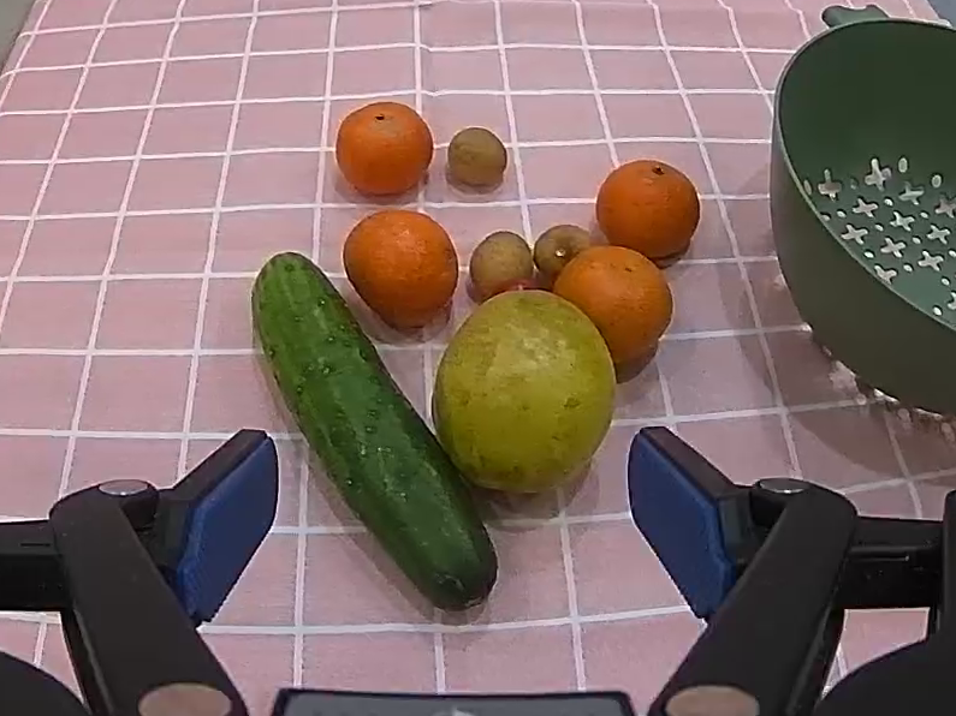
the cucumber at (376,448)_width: 3.6 centimeters
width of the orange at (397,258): 4.1 centimeters
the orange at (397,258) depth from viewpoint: 33.2 centimeters
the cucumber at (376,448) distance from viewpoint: 28.3 centimeters
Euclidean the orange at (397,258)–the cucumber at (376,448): 7.8 centimeters
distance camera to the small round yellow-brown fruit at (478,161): 40.2 centimeters
